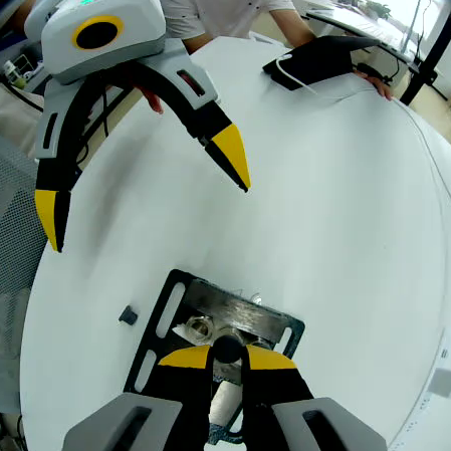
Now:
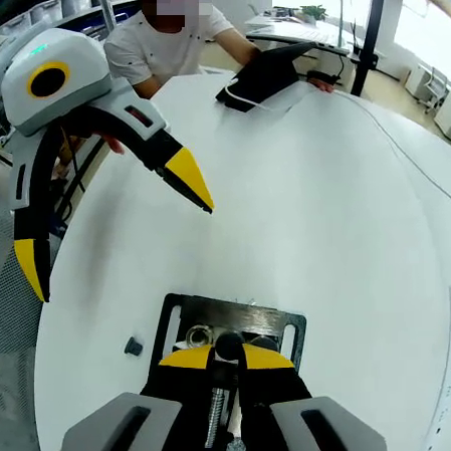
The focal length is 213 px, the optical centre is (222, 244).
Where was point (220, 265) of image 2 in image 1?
[233, 249]
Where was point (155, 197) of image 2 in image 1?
[179, 159]
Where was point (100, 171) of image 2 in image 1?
[128, 116]
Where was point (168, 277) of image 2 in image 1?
[176, 250]
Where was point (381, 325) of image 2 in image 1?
[370, 349]
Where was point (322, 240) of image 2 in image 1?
[342, 249]
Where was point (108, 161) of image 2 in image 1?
[138, 108]
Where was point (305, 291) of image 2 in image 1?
[311, 297]
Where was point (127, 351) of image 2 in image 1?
[121, 318]
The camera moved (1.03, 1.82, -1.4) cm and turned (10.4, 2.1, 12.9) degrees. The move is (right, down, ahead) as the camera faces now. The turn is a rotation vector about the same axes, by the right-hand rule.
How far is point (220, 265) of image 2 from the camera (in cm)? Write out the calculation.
Same point in image 1: (233, 249)
Lens distortion: small
Corrected for the turn = (233, 249) rotated by (-10.4, -2.1, -12.9) degrees = (231, 286)
Shift in y = 286 − 265 = 21 px
Pixels from centre = 286 − 244 = 42 px
Depth = (focal length × move down − pixels from centre × move ahead) / shift = (213 × 1.82 − 42 × (-1.4)) / 21 = (387.66 − (-58.8)) / 21 = 446.46 / 21 = 21.3 cm
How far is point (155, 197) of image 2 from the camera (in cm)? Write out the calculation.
Same point in image 1: (179, 159)
Lens distortion: too large to triangulate
Depth ≈ 25.0 cm
